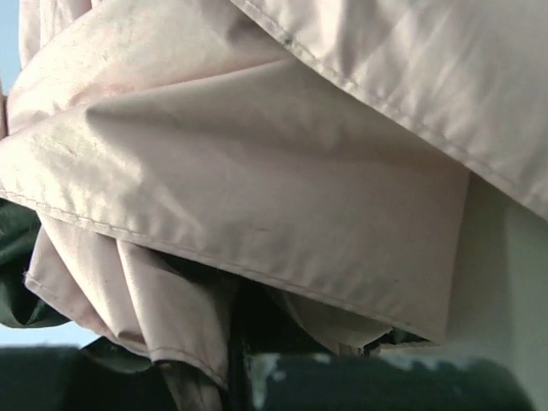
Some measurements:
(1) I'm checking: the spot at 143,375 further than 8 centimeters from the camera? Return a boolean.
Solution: false
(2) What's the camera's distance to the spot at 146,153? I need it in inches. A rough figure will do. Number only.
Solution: 3
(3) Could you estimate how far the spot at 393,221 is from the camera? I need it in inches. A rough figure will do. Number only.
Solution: 4
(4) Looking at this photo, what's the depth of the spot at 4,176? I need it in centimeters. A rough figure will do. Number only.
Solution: 9
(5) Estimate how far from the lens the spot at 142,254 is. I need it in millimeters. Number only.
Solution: 82
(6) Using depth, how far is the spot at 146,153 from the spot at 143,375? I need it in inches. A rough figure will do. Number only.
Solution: 2
